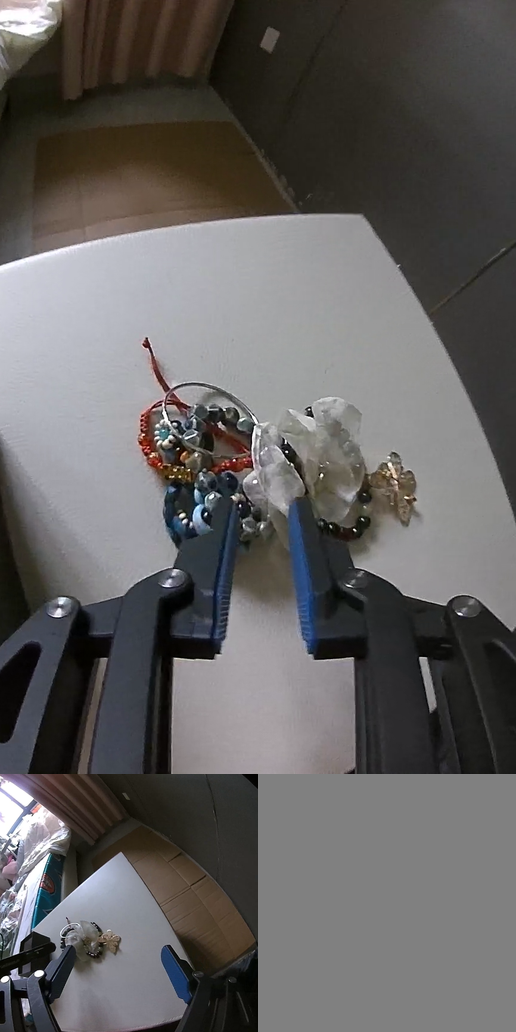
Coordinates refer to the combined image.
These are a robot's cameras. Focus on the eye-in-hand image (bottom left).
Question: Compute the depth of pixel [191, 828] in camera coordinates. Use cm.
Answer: roughly 52.1 cm

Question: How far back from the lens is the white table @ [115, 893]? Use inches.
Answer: roughly 10.4 in

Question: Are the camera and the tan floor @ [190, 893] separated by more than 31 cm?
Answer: yes

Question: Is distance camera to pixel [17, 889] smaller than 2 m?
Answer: yes

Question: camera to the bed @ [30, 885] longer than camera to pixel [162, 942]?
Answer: yes

